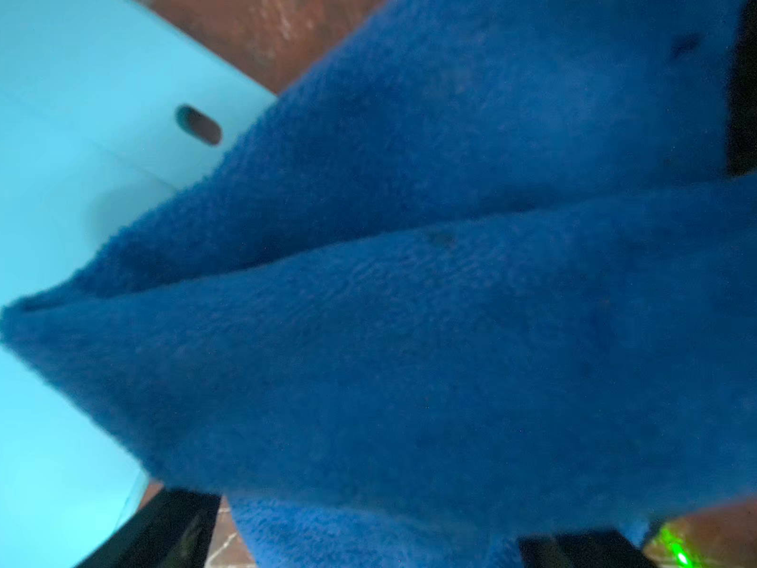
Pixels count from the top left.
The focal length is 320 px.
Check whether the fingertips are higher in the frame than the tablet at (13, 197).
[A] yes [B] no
[B]
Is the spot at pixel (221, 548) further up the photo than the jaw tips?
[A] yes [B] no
[B]
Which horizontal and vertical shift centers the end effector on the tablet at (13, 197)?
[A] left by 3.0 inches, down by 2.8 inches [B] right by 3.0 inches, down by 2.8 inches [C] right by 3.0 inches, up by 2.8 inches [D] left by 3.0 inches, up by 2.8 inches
[D]
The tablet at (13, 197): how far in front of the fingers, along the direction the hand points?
0.2 inches
